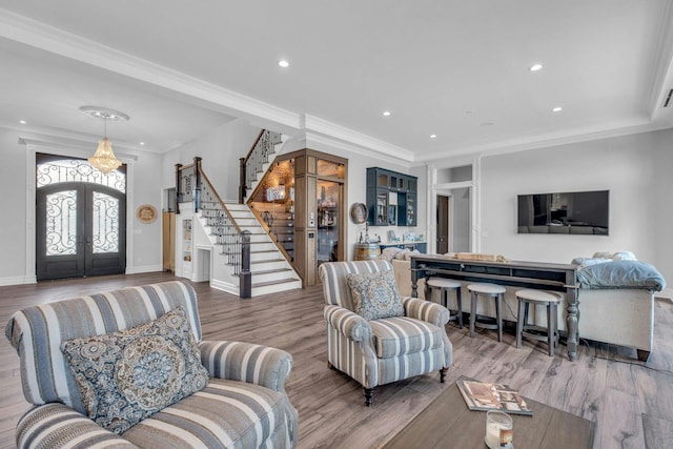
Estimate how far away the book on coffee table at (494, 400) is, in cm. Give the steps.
Opposite edges: (456, 383), (532, 415)
Physical span ~ 41.5 cm
Apparent span = sqrt((532 - 456)**2 + (415 - 383)**2) = 82 px
Focal length ~ 310 px
Depth = focal length * physical span / apparent span = 310 * 41.5 / 82 = 156.9 cm
